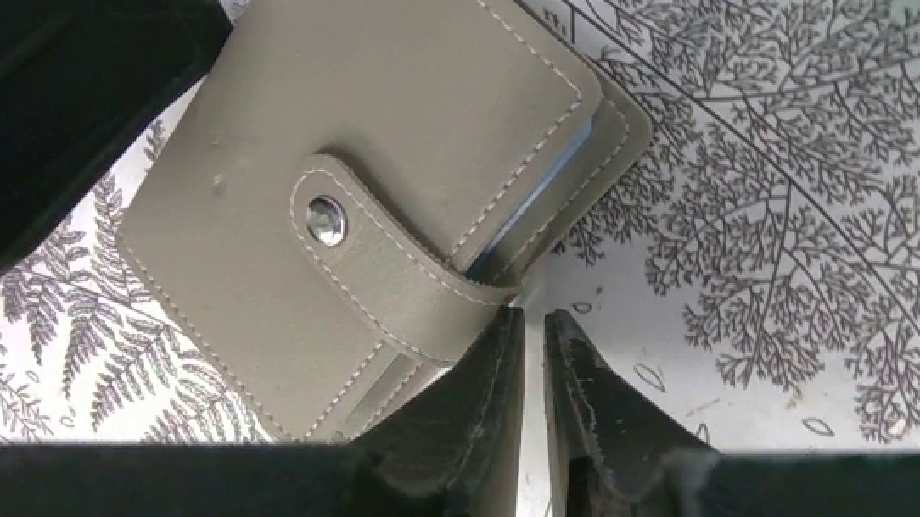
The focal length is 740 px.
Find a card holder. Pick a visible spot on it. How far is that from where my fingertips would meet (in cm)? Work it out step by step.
Where the fingertips would meet: pixel (534, 326), depth ≈ 14.9 cm
Card holder: pixel (403, 141), depth ≈ 13.5 cm
Ahead = object depth − fingertip depth = 13.5 − 14.9 = -1.4 cm
Right of the fingertips ≈ -2.4 cm
Down from the fingertips ≈ -3.6 cm
Distance = √(ahead² + right² + down²) = √((-1.4)² + (-2.4)² + (-3.6)²) = 4.5 cm
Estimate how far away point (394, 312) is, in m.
0.138
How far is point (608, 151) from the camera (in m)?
0.133
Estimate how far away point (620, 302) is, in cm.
14.7
